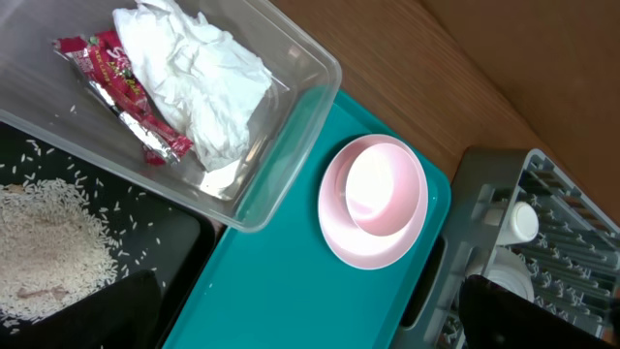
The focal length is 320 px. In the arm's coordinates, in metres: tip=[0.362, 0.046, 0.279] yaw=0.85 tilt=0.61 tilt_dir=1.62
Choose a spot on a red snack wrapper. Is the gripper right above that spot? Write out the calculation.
Red snack wrapper: pixel (98, 54)
Going straight down, the gripper lands at: (203, 202)
Gap right in the image ≈ -0.084 m
Gap up in the image ≈ 0.132 m
Image right, in the arm's axes = (cos(yaw), sin(yaw)) = (cos(0.85), sin(0.85)) = (0.660, 0.751)
Image up, in the arm's axes = (-sin(yaw), cos(yaw)) = (-0.751, 0.660)
Move = gap right × image right + gap up × image up = -0.084 × (0.660, 0.751) + 0.132 × (-0.751, 0.660) = (-0.155, 0.024) m
New position = tip + move = (0.362, 0.046) + (-0.155, 0.024) = (0.207, 0.070) m
Distance to move = √((-0.155)² + 0.024²) = 0.157 m
Lined up (within 0.02 m)? 0.157 ≥ 0.02, so no
